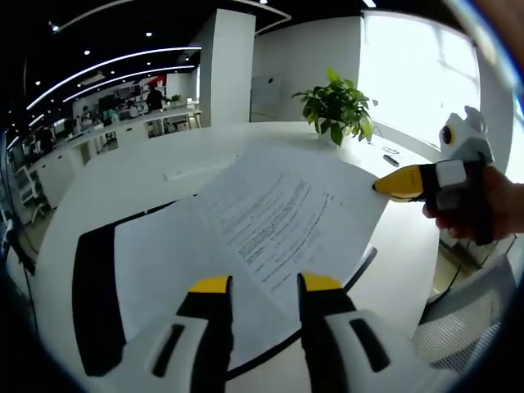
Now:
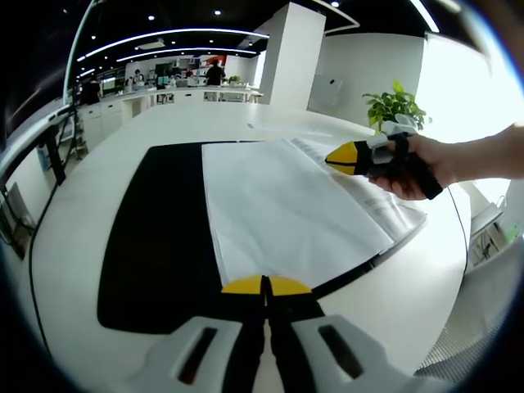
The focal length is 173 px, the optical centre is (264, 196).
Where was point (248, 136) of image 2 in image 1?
[161, 195]
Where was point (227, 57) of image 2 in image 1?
[167, 76]
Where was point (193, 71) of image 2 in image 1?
[136, 98]
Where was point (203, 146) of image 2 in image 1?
[116, 228]
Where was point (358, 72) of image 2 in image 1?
[295, 66]
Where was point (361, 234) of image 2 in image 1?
[251, 324]
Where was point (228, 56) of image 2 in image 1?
[168, 75]
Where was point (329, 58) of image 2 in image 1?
[265, 58]
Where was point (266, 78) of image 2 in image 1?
[203, 92]
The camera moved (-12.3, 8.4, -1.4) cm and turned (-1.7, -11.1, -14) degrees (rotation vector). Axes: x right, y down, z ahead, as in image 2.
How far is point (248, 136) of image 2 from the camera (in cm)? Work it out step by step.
In image 1: (161, 195)
Lens distortion: too large to triangulate
Estimated depth ~ 38.9 cm
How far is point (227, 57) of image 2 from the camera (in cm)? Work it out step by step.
In image 1: (167, 76)
Lens distortion: too large to triangulate
Estimated depth ~ 503.6 cm
